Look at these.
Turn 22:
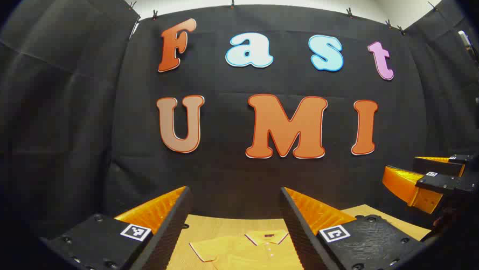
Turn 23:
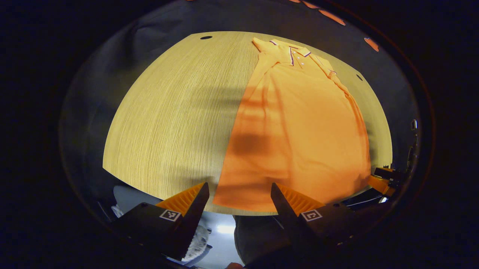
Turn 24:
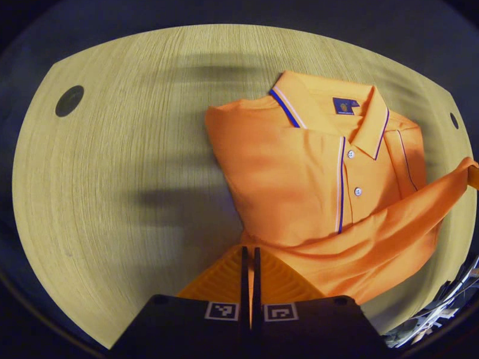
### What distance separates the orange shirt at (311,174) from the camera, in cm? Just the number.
17.9

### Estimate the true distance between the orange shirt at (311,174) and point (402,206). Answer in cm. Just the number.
14.6

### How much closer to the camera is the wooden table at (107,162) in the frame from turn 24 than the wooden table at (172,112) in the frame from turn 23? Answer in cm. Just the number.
3.8

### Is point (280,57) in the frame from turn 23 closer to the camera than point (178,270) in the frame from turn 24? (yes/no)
no

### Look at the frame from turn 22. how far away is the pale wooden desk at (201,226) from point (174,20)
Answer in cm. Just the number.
140.1

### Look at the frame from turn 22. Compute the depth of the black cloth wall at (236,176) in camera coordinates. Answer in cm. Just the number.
79.3

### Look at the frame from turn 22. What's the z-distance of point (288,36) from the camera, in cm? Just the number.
76.1

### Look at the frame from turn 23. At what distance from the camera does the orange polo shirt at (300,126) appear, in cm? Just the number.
20.8

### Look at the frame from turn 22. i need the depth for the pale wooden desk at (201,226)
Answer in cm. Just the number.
73.7

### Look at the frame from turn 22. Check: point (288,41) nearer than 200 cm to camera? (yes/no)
yes

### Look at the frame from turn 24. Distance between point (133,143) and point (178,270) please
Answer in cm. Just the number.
15.5

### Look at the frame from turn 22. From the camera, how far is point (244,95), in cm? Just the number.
79.0

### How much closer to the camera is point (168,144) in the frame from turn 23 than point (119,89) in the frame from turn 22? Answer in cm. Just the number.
67.5

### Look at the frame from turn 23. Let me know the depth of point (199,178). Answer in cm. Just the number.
17.4

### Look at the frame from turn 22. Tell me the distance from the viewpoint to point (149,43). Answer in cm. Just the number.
85.3

